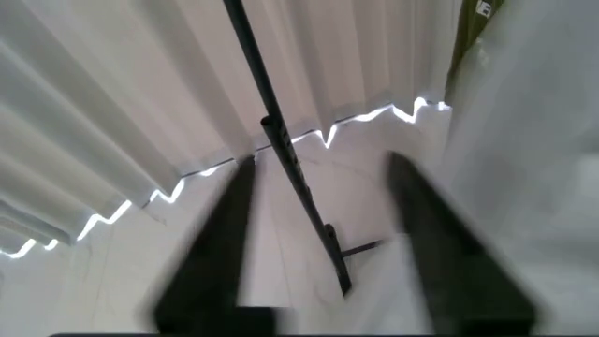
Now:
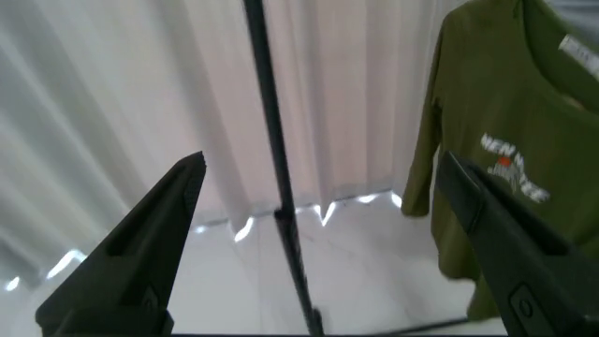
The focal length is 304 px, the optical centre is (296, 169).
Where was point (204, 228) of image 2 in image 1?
[212, 170]
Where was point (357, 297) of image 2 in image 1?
[367, 209]
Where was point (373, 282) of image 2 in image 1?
[382, 193]
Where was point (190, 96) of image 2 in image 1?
[164, 33]
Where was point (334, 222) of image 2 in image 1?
[337, 143]
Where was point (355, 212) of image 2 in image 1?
[357, 131]
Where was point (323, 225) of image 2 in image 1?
[326, 147]
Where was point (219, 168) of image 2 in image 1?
[212, 107]
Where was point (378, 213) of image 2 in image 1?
[381, 129]
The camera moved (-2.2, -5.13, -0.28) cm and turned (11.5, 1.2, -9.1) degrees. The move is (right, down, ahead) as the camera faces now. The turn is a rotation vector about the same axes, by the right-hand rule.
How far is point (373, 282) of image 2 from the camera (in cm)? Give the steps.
In image 1: (382, 193)
Lens distortion: small
With the camera's turn undone = (382, 193) rotated by (-11.5, -1.2, 9.1) degrees = (369, 269)
Shift in y = 269 - 282 = -13 px
Pixels from centre = 269 - 169 = 100 px
Depth = (focal length × move down - pixels from centre × move ahead) / shift = (304 × (-5.13) - 100 × (-0.28)) / (-13) = (-1559.52 - (-28)) / (-13) = -1531.52 / (-13) = 117.8 cm
